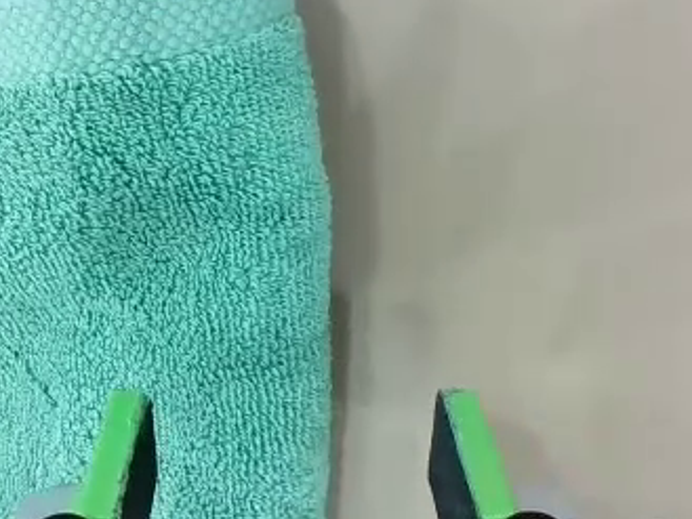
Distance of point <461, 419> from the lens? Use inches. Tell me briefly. I'd say 5 inches.
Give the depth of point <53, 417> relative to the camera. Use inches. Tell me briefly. About 7 inches from the camera.
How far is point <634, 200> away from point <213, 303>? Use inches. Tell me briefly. 4 inches or so.
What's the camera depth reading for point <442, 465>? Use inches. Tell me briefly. 5 inches, roughly.
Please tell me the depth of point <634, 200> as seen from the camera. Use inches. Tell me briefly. It's about 6 inches away.
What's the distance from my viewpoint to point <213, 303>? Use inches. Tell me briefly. The camera is 6 inches from point <213, 303>.
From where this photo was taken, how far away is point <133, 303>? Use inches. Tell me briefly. The camera is 6 inches from point <133, 303>.
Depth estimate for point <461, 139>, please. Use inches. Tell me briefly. Estimated at 7 inches.
